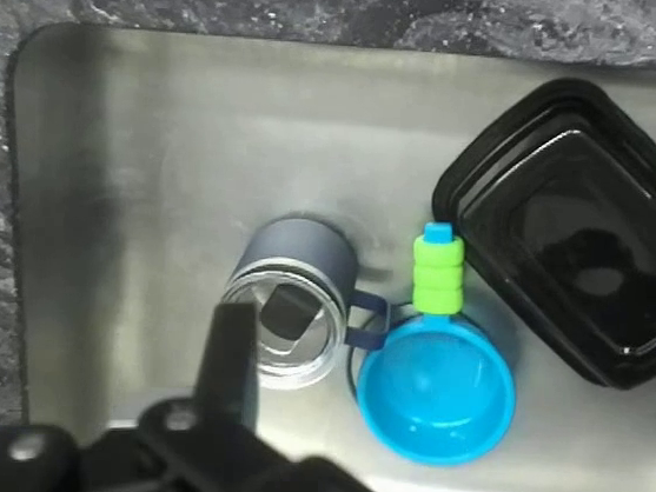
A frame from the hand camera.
How far does the spot at (x=587, y=10) lie from the point of view of this shot? Reply in plain English. -> As far as I can tell, the spot at (x=587, y=10) is 45 centimetres from the camera.
Range to the spot at (x=262, y=338)? Reply in plain English. -> Looking through the camera, the spot at (x=262, y=338) is about 62 centimetres away.
is the spot at (x=243, y=347) nearer to camera compared to the spot at (x=624, y=244)
(Y/N) -> Y
The spot at (x=10, y=34): more than 40 centimetres from the lens or not? (Y/N) -> Y
How far away from the viewer does the spot at (x=197, y=153) sit? Reply in plain English. -> The depth at the spot at (x=197, y=153) is 65 centimetres.
